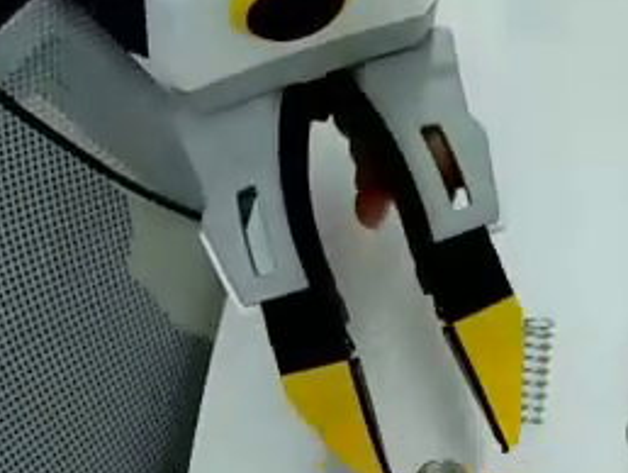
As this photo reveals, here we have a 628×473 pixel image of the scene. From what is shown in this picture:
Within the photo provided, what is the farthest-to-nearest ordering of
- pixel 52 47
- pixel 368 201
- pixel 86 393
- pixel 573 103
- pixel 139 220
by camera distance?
1. pixel 573 103
2. pixel 139 220
3. pixel 86 393
4. pixel 52 47
5. pixel 368 201

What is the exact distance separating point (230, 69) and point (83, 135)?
0.476 feet

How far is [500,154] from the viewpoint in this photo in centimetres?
28.8

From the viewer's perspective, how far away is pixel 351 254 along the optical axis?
276mm

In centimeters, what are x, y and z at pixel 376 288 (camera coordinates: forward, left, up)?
(26.3, -3.2, -2.7)

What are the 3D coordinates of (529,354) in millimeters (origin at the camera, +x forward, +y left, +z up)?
(226, -102, -57)

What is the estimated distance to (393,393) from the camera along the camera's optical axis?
23.3cm

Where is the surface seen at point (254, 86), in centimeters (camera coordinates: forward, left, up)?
(13.9, 1.8, 4.1)

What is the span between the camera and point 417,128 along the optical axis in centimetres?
14.7

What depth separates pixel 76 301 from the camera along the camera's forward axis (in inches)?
9.30

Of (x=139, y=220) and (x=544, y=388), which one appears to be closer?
(x=544, y=388)

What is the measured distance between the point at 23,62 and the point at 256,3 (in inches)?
6.42

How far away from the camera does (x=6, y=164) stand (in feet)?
0.667

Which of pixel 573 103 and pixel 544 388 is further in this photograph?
pixel 573 103

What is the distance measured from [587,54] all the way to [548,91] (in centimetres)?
5.5

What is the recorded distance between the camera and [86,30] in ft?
0.727

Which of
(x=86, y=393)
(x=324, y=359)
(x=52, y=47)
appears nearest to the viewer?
(x=324, y=359)

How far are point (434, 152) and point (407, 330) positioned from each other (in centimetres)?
12.2

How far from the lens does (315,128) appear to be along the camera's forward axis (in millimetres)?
329

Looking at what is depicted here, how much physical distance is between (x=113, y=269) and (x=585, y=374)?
24.1cm

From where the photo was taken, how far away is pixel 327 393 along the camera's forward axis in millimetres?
144

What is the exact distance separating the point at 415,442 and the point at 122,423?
6.00 inches

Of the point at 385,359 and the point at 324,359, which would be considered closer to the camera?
the point at 324,359
